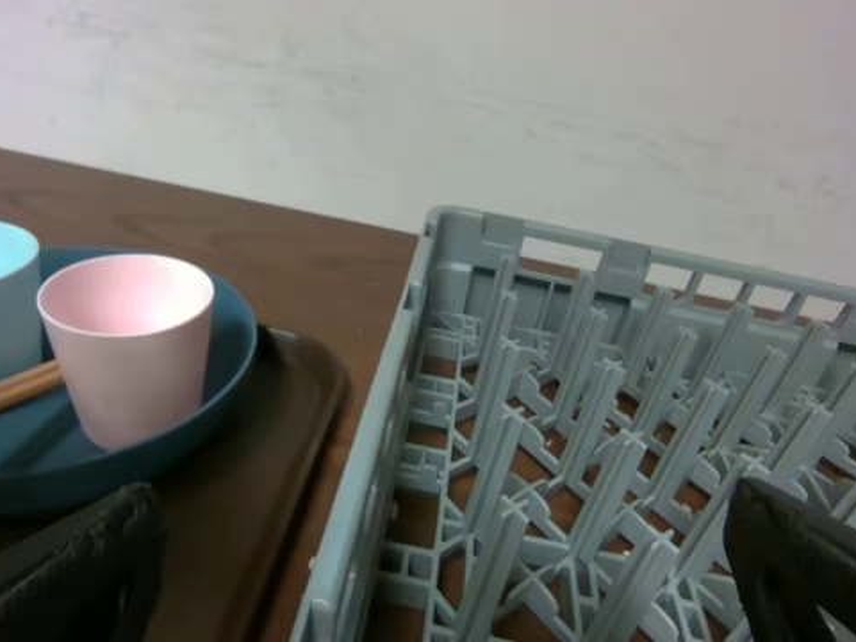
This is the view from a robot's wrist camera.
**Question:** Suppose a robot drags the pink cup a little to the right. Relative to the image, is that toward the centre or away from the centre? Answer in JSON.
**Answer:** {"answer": "toward the centre"}

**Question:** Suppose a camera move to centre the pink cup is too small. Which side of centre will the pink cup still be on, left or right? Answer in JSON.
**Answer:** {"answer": "left"}

